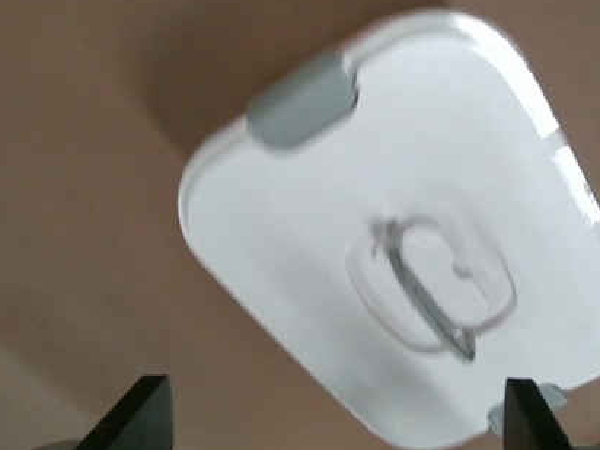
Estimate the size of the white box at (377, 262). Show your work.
Real size ≈ 23.9 cm
Edges: (259, 324), (575, 159)
Size in the image = sqrt((575 - 259)^2 + (324 - 159)^2) = 356 px
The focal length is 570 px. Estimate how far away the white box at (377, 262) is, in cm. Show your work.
Depth = focal length * real size / size in the image = 570 * 23.9 / 356 = 38.3 cm
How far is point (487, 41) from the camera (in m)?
0.32
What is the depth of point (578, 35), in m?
0.47
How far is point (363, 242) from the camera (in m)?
0.37
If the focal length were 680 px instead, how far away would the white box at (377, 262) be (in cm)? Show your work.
Depth = focal length * real size / size in the image = 680 * 23.9 / 356 = 45.7 cm
